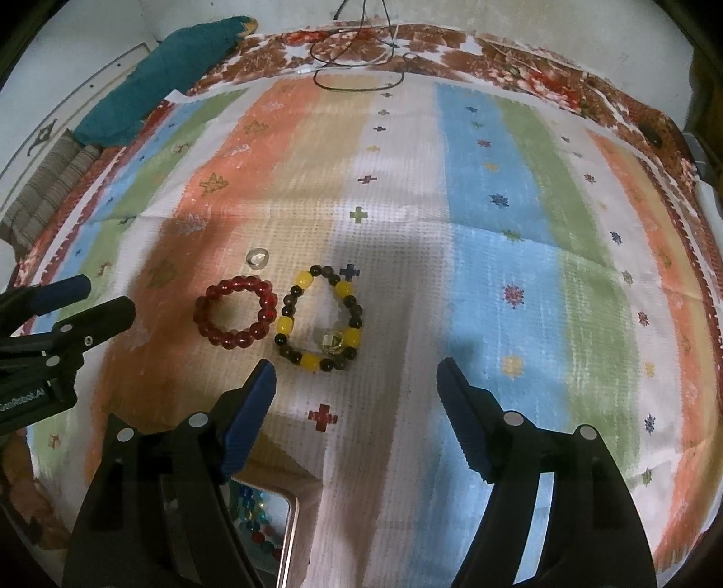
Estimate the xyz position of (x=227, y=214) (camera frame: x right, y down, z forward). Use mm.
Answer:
(-144, -88, 269)

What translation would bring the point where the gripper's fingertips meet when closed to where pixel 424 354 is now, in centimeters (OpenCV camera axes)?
(4.5, 0.6, 6.4)

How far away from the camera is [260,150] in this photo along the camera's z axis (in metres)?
0.319

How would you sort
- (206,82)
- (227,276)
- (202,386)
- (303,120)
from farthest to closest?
(206,82), (303,120), (227,276), (202,386)

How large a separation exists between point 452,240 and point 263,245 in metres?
0.171

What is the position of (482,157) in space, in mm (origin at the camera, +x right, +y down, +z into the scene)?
(155, -176, 297)

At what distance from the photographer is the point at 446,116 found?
0.345m

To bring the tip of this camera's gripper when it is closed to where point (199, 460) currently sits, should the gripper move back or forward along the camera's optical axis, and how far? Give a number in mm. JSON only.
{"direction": "back", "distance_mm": 74}

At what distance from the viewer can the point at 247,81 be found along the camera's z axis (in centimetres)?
47.2

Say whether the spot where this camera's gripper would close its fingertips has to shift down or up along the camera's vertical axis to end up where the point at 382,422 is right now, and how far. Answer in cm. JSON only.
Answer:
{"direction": "down", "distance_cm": 4.9}

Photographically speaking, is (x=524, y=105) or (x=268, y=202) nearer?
(x=268, y=202)

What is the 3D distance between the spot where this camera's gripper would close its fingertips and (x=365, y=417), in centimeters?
6.9

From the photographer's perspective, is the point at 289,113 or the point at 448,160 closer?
the point at 448,160

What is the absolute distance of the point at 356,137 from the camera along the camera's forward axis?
0.318m

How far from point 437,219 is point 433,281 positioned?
2.46 inches

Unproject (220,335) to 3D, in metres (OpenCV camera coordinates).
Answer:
(-0.116, 0.033, 0.207)

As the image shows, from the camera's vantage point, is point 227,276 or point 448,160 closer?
point 227,276

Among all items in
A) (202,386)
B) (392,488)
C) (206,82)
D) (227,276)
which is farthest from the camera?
(206,82)

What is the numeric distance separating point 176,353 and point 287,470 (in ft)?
0.445

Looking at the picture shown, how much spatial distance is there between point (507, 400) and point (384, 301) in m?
0.123

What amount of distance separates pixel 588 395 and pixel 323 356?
0.754 feet

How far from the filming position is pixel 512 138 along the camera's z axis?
12.73 inches

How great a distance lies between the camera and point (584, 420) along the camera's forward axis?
15.8 cm

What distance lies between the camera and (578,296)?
207mm

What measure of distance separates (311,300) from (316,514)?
164 mm

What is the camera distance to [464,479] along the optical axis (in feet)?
0.487

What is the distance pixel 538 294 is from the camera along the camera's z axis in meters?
0.210
